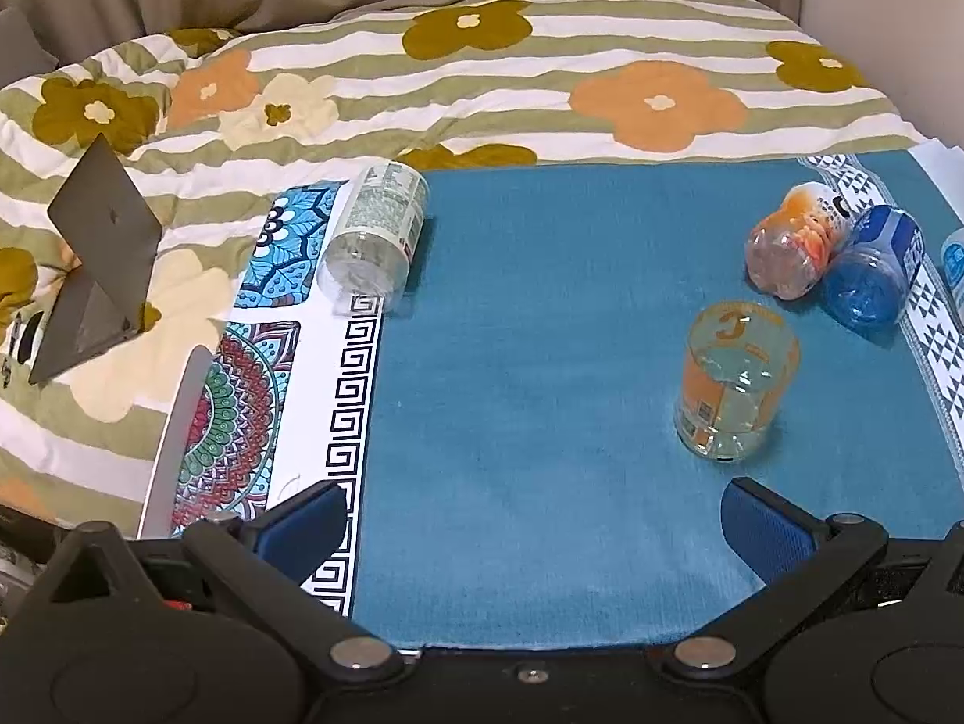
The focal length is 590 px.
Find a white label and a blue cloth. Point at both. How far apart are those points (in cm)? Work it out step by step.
White label: at (378, 231), depth ~ 37.4 cm
Blue cloth: at (545, 373), depth ~ 37.1 cm
Gap in the image plane ~ 14.5 cm
Depth gap = 37.4 - 37.1 = 0.3 cm
Total distance = sqrt(gap in the image plane**2 + depth gap**2) = sqrt(14.5**2 + 0.3**2) = 14.5 cm
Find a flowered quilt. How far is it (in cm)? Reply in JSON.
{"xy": [466, 68], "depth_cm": 95.4}
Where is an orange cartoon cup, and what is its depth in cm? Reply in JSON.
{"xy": [798, 246], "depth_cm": 35.6}
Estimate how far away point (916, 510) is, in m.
0.298
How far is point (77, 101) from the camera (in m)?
0.854
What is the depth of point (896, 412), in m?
0.339
